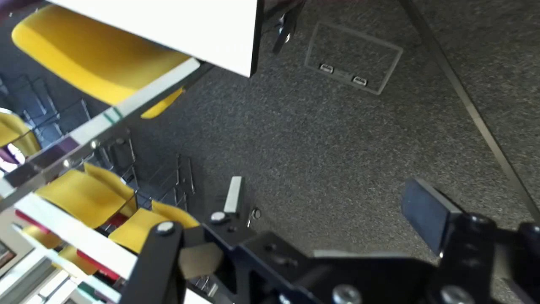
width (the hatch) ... 0.21 m
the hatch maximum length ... 0.35 m
